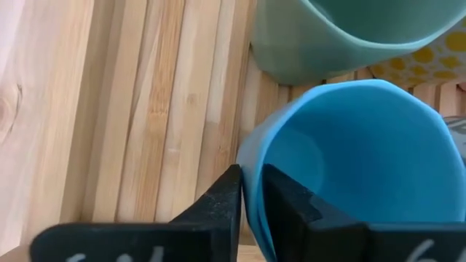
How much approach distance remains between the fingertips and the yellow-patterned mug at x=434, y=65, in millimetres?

64 mm

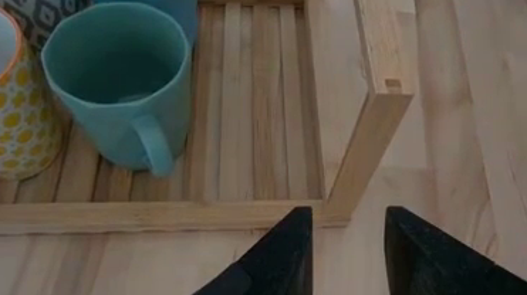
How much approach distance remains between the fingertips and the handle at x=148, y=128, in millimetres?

173 mm

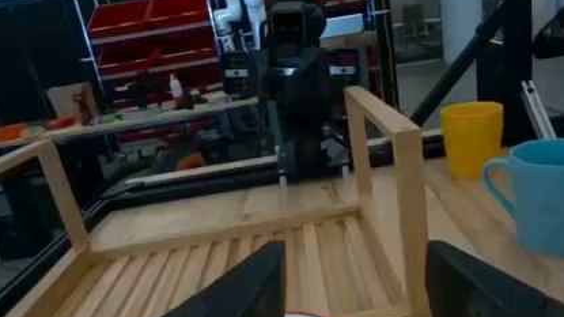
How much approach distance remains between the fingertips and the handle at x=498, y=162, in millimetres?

354 mm

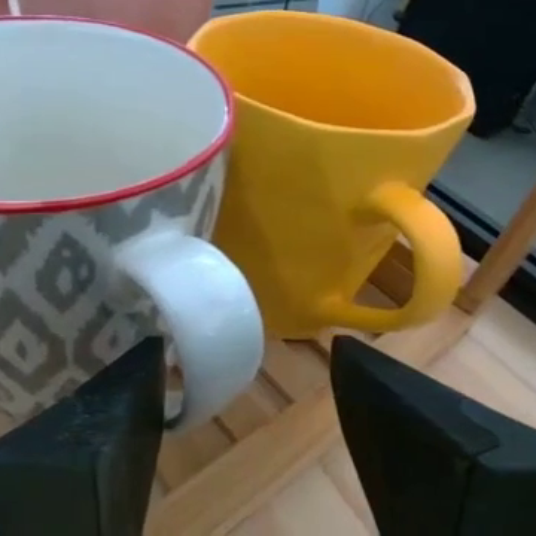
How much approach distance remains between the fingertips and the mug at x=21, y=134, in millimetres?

49 mm

